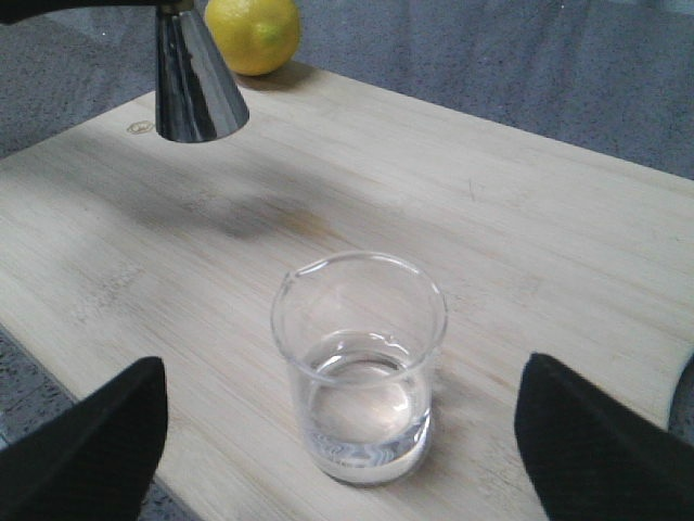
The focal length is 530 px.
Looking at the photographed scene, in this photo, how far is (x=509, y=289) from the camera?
0.758 feet

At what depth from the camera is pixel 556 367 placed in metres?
0.107

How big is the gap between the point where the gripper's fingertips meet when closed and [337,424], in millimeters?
63

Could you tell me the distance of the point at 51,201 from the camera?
0.294 metres

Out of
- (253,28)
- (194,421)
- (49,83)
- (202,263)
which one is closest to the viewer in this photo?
(194,421)

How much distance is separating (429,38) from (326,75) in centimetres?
14.6

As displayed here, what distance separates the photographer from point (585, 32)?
1.616 ft

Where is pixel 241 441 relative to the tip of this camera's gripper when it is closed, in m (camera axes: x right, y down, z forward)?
(-0.038, 0.034, 0.065)

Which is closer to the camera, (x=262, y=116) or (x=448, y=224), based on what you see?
(x=448, y=224)

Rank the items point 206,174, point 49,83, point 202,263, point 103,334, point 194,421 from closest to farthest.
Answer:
point 194,421, point 103,334, point 202,263, point 206,174, point 49,83

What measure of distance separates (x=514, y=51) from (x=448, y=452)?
38.9 centimetres

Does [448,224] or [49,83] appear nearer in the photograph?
[448,224]

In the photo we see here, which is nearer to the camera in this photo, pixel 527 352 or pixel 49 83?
pixel 527 352

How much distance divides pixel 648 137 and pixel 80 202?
13.89 inches

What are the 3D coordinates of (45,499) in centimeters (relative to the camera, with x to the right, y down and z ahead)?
(-4.0, 3.3, 7.0)

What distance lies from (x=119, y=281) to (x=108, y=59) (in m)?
0.318

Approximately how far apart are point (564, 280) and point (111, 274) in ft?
0.678

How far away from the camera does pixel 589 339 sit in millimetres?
210

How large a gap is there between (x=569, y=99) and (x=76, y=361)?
362 mm

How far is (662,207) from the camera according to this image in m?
0.269

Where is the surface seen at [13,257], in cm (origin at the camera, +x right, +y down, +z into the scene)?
(-16.4, 0.4, 26.1)

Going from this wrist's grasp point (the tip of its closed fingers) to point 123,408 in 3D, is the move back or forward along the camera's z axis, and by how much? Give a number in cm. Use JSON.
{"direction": "back", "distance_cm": 2.5}

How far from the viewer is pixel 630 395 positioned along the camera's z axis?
0.190 meters

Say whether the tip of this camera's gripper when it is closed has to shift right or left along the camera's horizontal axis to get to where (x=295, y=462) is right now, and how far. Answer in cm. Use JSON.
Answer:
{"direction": "left", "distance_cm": 1.9}

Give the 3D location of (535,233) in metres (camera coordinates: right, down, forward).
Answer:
(0.089, -0.007, 0.259)

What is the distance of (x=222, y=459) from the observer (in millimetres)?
178

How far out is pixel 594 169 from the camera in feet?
0.975
